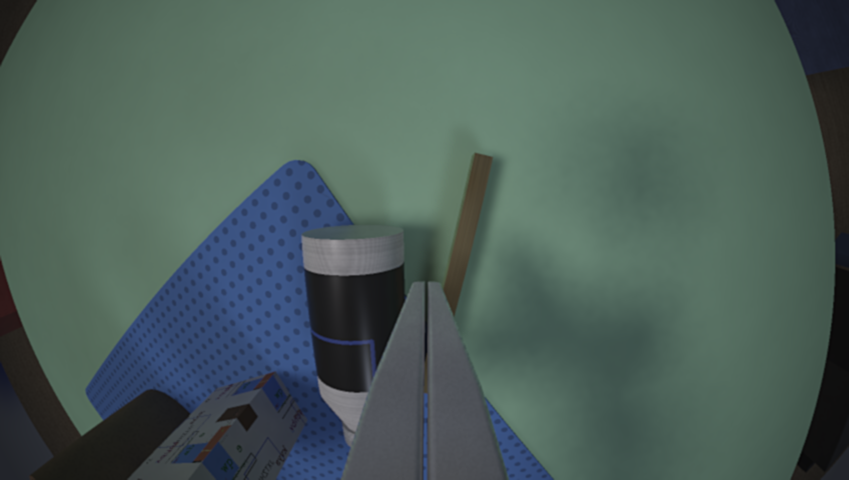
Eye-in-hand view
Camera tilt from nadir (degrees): 10
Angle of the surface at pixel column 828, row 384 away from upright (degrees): 0
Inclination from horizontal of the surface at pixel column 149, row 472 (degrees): 90
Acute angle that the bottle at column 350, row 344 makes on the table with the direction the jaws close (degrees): 89
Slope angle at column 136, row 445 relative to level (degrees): 88
